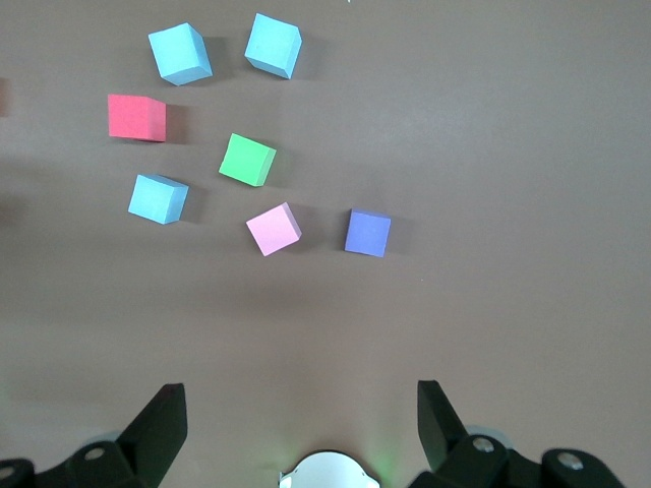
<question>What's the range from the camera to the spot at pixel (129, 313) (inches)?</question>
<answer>about 27.6 in</answer>
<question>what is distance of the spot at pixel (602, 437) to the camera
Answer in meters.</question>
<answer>about 0.704 m</answer>
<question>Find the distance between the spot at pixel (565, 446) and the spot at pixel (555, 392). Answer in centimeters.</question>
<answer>about 11.1 cm</answer>
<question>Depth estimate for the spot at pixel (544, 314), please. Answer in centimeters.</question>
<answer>about 66.6 cm</answer>
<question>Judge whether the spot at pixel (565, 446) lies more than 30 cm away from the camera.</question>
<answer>yes</answer>
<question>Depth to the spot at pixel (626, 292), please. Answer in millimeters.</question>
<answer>about 652 mm</answer>
